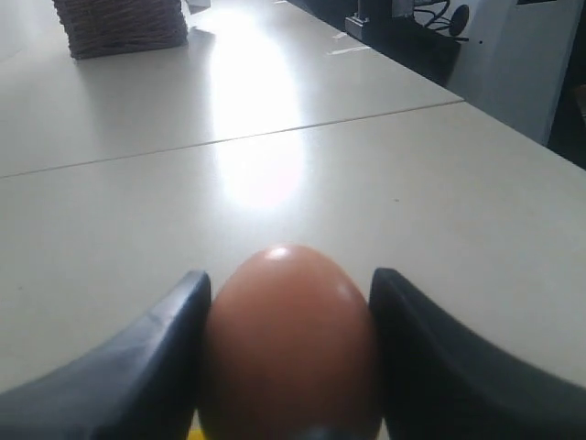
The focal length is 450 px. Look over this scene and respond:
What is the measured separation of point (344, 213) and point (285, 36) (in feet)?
2.096

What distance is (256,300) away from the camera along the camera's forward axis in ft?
0.333

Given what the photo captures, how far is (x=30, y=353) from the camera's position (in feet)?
0.814

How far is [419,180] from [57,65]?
0.751 metres

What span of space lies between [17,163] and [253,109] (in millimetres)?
261

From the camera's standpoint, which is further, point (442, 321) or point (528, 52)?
point (528, 52)

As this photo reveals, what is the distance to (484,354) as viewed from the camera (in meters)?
0.081

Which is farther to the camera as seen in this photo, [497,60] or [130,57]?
[497,60]

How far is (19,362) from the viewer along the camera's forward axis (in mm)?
243

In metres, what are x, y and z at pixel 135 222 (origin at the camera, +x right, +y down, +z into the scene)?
(-0.122, 0.018, 0.355)

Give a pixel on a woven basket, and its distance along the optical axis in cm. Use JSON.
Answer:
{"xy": [120, 26], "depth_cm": 89.1}

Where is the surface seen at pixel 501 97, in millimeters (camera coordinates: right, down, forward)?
(485, -235, 1051)

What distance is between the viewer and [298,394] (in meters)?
0.088

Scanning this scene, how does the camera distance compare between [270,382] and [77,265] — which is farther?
[77,265]

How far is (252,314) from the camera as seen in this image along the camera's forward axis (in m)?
0.091

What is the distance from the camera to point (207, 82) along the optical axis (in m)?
0.661

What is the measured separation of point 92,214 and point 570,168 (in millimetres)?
389

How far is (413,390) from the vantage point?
0.063 meters
